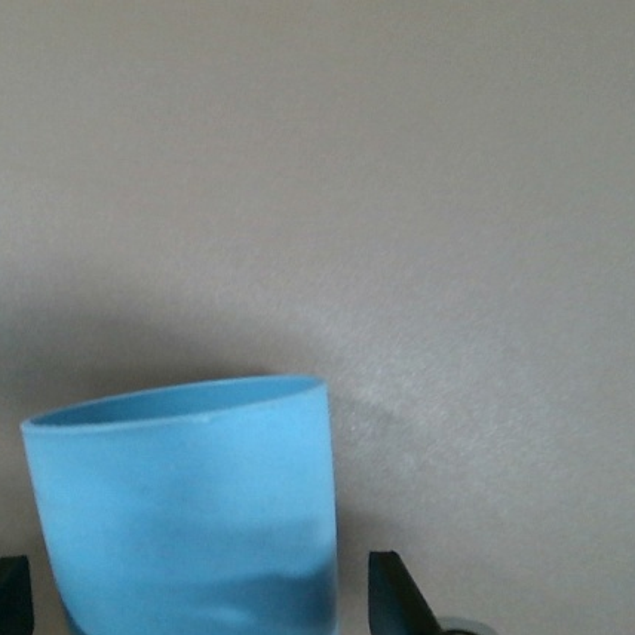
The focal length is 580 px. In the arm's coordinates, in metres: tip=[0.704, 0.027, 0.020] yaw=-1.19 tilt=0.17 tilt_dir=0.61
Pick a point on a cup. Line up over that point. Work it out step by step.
Cup: pixel (193, 551)
Where the gripper would land: (201, 567)
Gap right in the image ~ 0.002 m
Gap up in the image ~ 0.016 m
Image right, in the arm's axes = (cos(yaw), sin(yaw)) = (cos(-1.19), sin(-1.19)) = (0.372, -0.928)
Image up, in the arm's axes = (-sin(yaw), cos(yaw)) = (0.928, 0.372)
Move = gap right * image right + gap up * image up = 0.002 * (0.372, -0.928) + 0.016 * (0.928, 0.372) = (0.016, 0.004) m
Target = tip + move = (0.704, 0.027) + (0.016, 0.004) = (0.720, 0.031) m
Length of the move = sqrt(0.016**2 + 0.004**2) = 0.016 m
Lined up already (within 0.02 m)? 0.016 < 0.02, so yes
